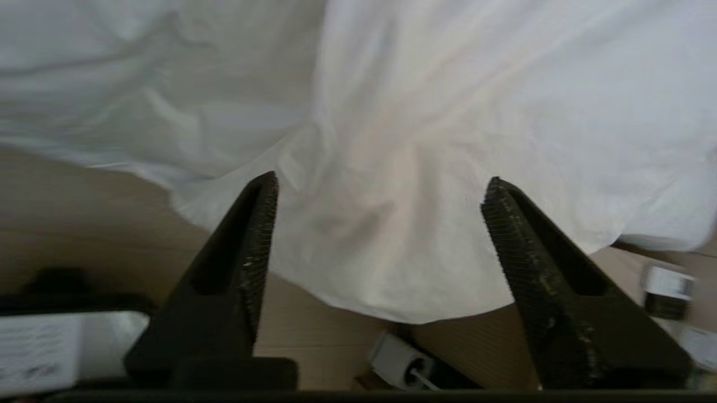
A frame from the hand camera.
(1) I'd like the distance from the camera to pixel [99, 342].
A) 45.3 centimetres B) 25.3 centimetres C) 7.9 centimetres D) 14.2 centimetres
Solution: A) 45.3 centimetres
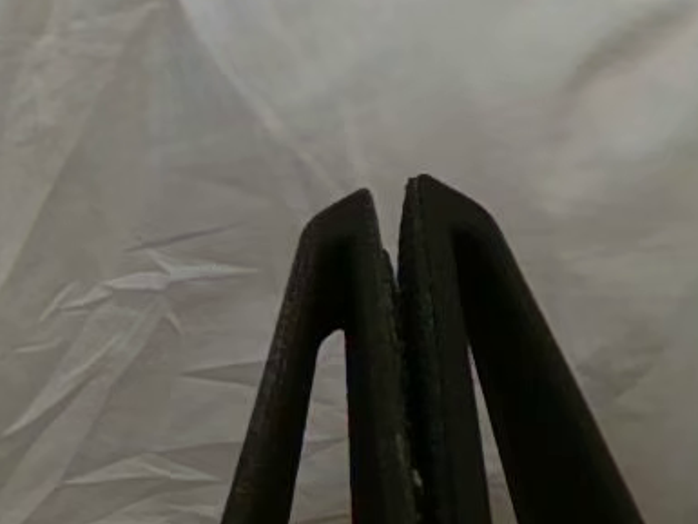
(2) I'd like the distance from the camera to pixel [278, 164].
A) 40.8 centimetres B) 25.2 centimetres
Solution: A) 40.8 centimetres
